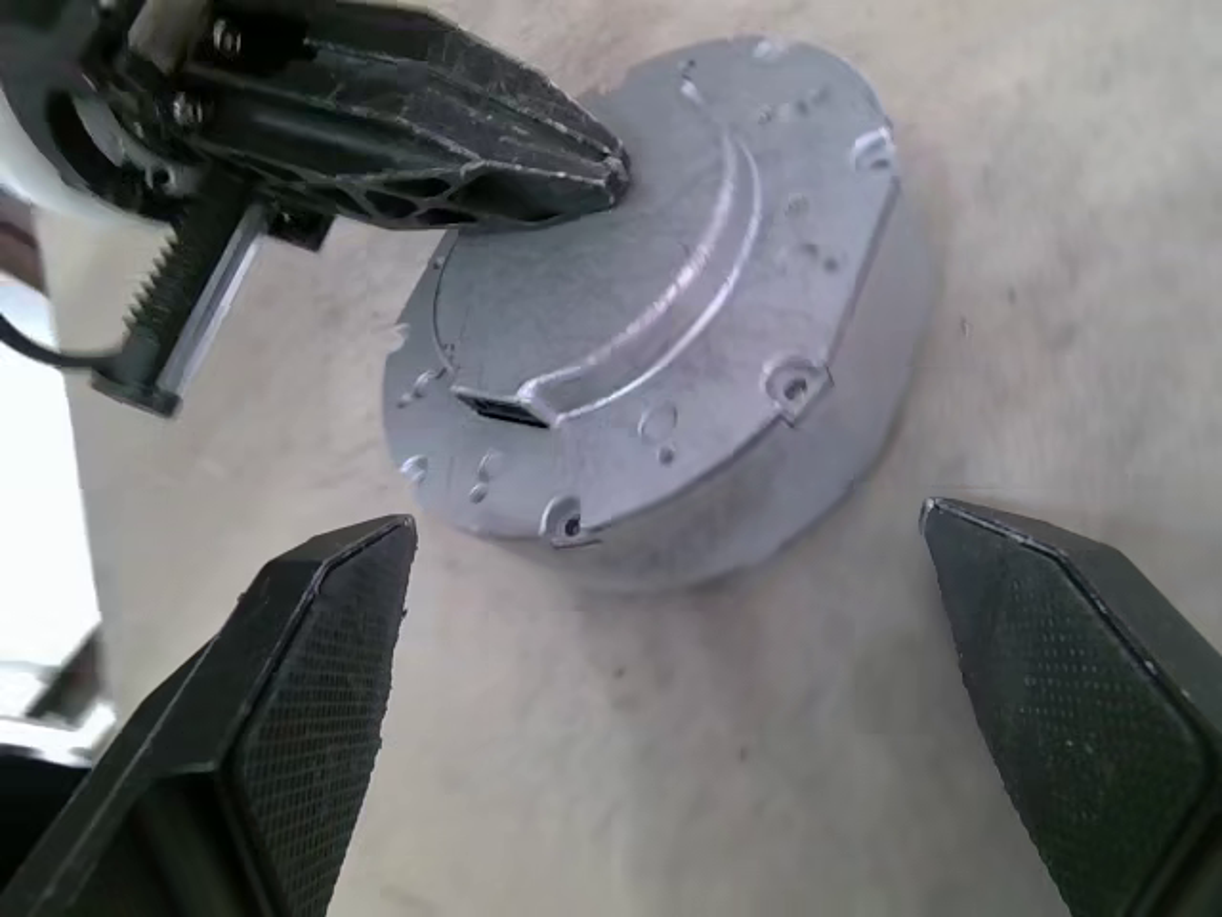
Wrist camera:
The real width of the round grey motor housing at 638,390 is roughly 8cm.
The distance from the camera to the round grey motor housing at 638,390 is 10cm.
